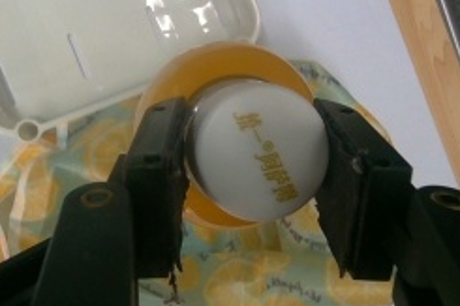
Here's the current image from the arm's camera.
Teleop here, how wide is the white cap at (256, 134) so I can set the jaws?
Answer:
3.1 cm
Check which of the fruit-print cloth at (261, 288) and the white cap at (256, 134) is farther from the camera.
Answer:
The fruit-print cloth
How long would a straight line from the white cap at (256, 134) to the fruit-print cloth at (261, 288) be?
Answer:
21.2 cm
